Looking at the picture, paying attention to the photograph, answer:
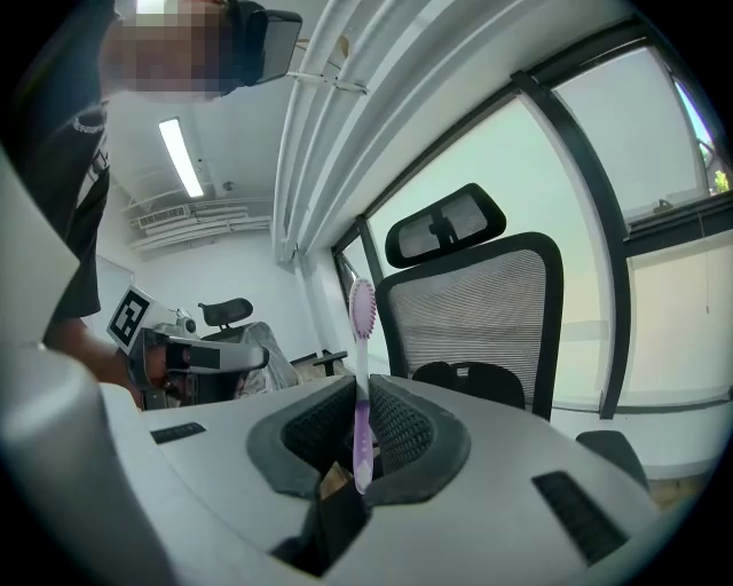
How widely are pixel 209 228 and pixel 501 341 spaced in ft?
12.130

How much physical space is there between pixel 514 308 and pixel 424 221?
1.182ft

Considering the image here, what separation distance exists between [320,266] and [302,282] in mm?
652

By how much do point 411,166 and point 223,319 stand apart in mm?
1576

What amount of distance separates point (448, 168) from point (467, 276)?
931 mm

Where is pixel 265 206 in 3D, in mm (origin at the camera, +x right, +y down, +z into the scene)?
(-1840, -1542, 2716)

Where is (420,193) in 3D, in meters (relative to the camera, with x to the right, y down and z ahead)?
(0.405, -0.716, 1.148)

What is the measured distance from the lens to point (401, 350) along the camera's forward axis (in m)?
0.539

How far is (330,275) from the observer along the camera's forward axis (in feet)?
8.174

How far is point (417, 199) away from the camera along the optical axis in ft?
3.898

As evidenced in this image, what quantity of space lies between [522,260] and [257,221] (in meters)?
3.414

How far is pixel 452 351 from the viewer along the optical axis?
0.412m

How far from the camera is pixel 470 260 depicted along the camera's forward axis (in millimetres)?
415

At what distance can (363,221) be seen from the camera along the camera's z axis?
1723 mm

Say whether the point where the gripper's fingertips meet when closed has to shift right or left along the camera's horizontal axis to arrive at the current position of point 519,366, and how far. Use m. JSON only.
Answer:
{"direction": "right", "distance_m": 0.348}

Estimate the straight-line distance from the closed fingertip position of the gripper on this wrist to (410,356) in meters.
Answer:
0.453

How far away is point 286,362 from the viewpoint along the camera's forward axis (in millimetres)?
996

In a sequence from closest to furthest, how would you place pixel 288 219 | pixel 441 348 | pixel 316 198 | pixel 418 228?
pixel 441 348 < pixel 418 228 < pixel 316 198 < pixel 288 219

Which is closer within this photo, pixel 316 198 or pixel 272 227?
pixel 316 198

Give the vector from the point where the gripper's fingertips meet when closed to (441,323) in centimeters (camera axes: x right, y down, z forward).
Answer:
(21.7, 3.7, 34.8)

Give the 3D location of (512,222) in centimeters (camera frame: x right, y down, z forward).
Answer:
(77.0, -36.0, 71.4)

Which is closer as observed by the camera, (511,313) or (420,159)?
(511,313)

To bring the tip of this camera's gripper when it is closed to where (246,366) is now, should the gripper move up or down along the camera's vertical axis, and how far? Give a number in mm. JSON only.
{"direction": "down", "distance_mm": 22}

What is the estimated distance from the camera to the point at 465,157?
0.793 metres

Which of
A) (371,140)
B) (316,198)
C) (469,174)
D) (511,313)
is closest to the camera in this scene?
(511,313)

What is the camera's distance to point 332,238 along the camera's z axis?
2206mm

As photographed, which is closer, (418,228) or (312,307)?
(418,228)
